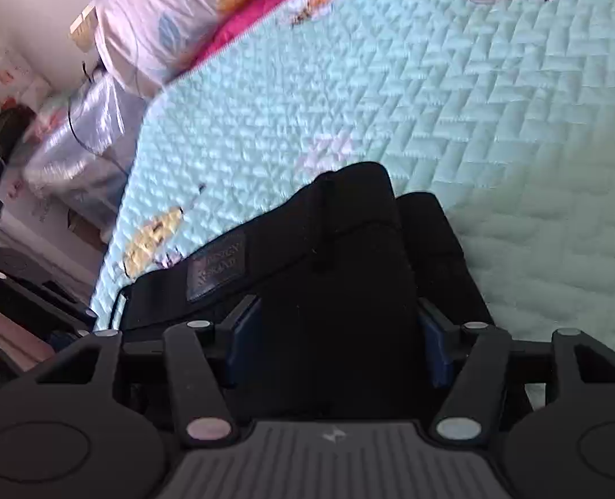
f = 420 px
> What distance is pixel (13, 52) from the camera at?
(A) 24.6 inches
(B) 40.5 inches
B
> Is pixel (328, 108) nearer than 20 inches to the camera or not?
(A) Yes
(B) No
A
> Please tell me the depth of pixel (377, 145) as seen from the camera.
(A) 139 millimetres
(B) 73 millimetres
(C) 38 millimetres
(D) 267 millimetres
D
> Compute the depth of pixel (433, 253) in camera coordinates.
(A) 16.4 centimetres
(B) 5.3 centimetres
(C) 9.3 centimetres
A
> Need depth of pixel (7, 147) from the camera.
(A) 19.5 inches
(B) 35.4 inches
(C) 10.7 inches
B
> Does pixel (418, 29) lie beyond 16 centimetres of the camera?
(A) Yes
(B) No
A
